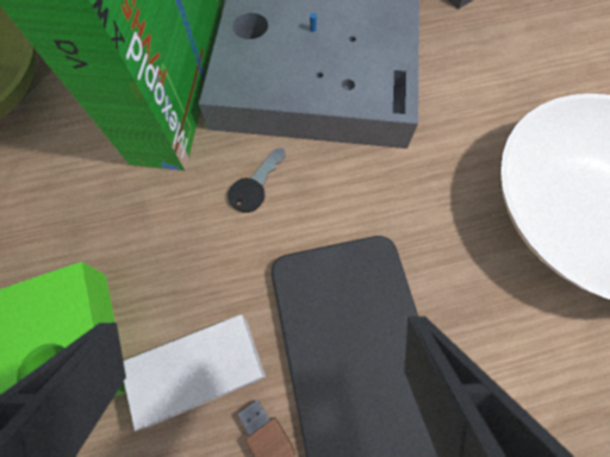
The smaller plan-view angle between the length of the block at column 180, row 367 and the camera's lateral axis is 22 degrees.
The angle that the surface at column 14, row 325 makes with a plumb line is 90 degrees.
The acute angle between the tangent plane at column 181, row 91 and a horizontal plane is 90 degrees.
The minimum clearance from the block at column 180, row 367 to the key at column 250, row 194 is 66 millimetres.
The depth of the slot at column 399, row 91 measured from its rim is 15 millimetres.
